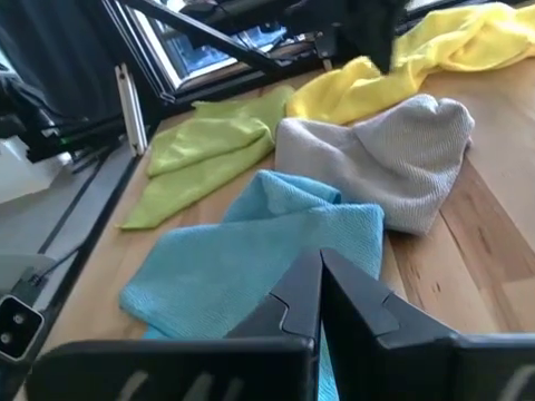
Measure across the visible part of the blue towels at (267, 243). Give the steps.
True size ≈ 23.1 cm
Edge pixels: (120, 300), (373, 203)
Apparent size = √((373 − 120)² + (300 − 203)²) = 271 px
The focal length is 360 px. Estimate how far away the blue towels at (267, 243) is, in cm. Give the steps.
Distance from the camera = focal length × true size ÷ apparent size = 360 × 23.1 ÷ 271 = 30.7 cm
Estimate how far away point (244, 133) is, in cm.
46.4
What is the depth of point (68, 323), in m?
0.33
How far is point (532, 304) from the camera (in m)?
0.22
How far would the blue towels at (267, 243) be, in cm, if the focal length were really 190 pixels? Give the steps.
Distance from the camera = focal length × true size ÷ apparent size = 190 × 23.1 ÷ 271 = 16.2 cm
